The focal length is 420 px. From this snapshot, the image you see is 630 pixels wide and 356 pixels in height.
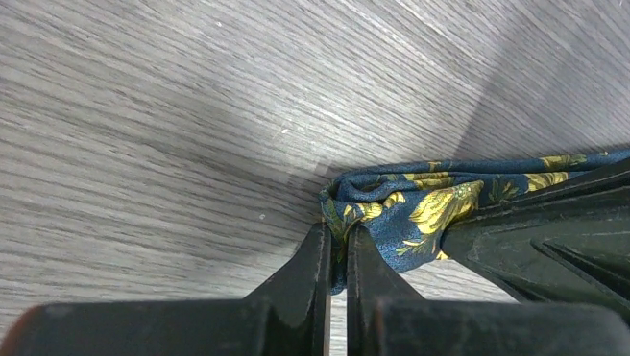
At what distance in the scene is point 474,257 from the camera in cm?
15.7

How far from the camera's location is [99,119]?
0.113 metres

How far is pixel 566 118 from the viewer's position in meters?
0.192

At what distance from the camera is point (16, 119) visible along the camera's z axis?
10.6cm

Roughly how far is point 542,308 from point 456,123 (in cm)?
14.1

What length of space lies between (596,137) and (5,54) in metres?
0.244

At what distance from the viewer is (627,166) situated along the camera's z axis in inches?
5.36

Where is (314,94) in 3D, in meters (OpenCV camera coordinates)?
(0.000, -0.027, 0.135)

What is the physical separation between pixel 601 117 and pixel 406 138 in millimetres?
124

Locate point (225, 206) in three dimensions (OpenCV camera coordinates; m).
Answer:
(-0.029, 0.009, 0.136)

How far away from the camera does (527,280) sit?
14.9cm

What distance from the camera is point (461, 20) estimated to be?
149 mm

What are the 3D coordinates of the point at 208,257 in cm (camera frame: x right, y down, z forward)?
(-3.5, 2.6, 13.9)

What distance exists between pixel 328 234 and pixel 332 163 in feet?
0.090

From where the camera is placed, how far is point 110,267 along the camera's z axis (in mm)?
127

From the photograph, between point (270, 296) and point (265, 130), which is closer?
point (270, 296)

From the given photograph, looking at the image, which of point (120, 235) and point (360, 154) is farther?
point (360, 154)

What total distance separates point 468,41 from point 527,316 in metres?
0.143

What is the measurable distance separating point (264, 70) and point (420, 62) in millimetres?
58

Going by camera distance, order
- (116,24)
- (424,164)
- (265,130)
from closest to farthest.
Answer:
(116,24) < (265,130) < (424,164)

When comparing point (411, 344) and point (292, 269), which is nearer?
point (411, 344)

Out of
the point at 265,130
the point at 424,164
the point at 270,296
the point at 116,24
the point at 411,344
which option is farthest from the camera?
the point at 424,164

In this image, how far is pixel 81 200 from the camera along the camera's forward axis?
11.8cm
